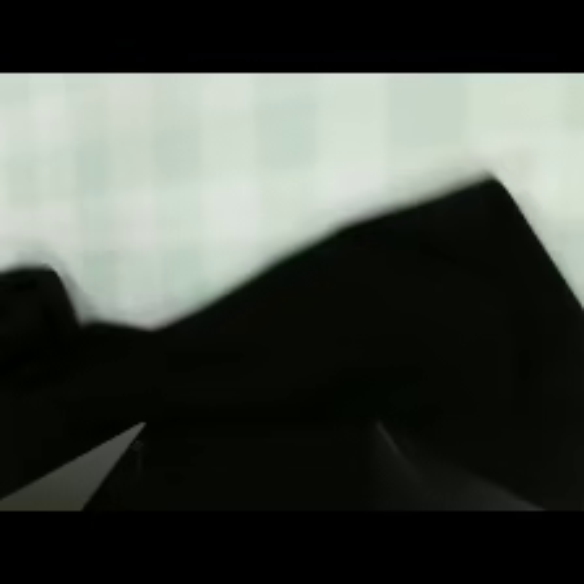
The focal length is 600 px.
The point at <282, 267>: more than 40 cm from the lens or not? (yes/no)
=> No
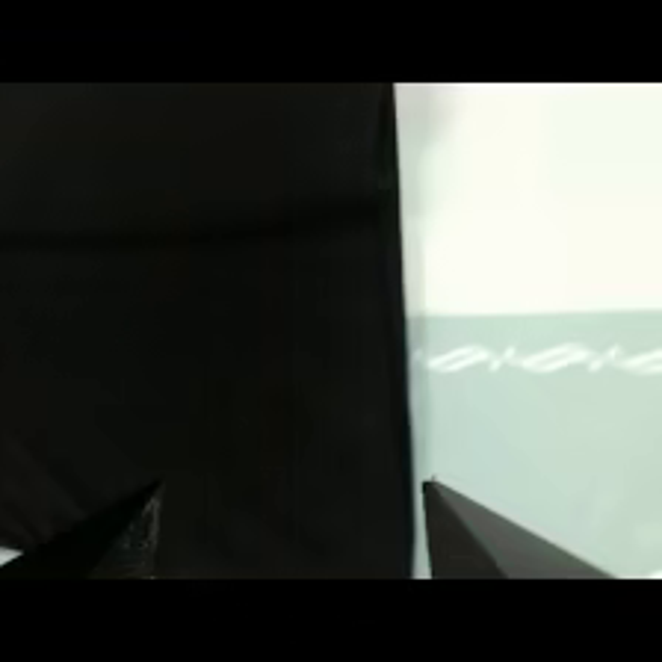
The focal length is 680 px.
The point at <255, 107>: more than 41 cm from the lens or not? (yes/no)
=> No
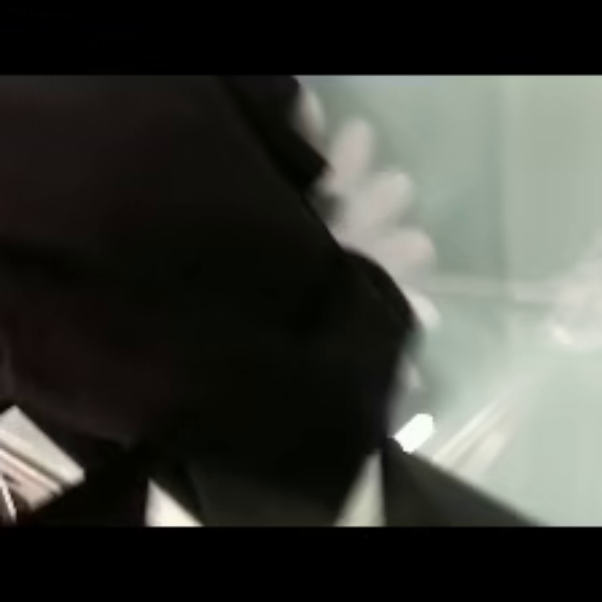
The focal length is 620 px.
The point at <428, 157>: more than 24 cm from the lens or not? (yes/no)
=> No
